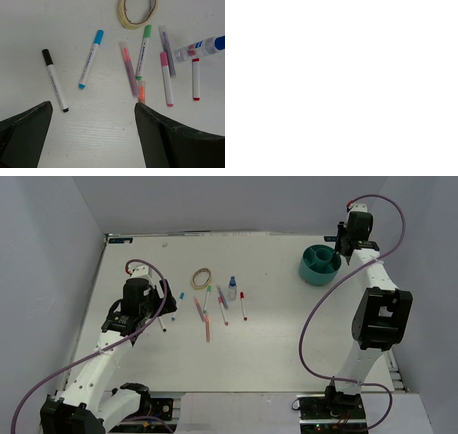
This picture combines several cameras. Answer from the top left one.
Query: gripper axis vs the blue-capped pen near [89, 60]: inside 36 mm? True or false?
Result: false
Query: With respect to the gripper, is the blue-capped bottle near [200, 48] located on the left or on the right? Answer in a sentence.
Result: That's right.
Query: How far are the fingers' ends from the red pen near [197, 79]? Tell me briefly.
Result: 319 mm from the fingertips.
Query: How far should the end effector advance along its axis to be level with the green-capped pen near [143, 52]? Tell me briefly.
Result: About 183 mm.
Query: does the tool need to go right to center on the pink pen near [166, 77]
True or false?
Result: true
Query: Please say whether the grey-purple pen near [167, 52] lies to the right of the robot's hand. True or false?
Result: true
